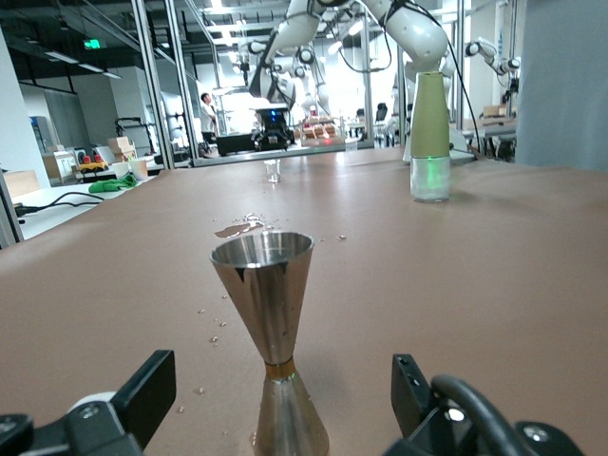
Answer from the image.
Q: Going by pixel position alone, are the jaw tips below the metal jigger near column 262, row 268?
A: Yes
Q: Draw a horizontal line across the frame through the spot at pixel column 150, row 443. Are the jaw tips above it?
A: Yes
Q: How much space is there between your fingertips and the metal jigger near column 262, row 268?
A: Around 51 millimeters
